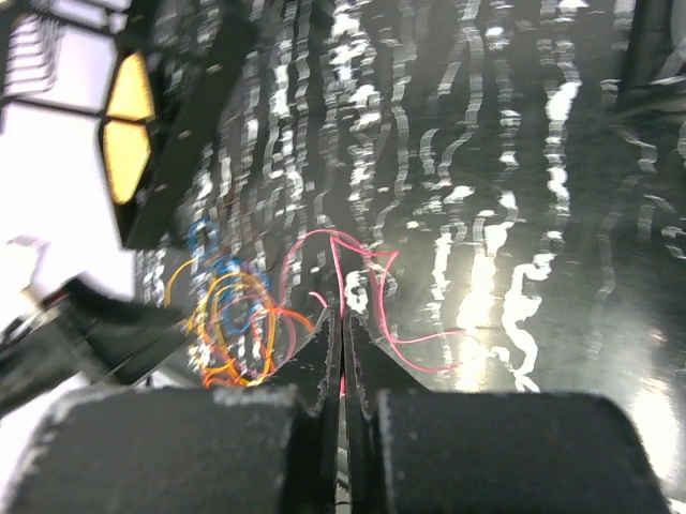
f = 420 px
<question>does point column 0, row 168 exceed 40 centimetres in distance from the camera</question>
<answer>yes</answer>
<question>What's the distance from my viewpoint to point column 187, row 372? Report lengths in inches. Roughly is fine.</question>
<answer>27 inches</answer>
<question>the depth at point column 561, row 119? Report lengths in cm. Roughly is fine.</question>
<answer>31 centimetres</answer>
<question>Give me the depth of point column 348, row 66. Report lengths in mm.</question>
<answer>436 millimetres</answer>
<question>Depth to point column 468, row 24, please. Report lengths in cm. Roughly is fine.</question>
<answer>35 centimetres</answer>
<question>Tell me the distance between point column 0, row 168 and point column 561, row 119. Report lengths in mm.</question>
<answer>807 millimetres</answer>
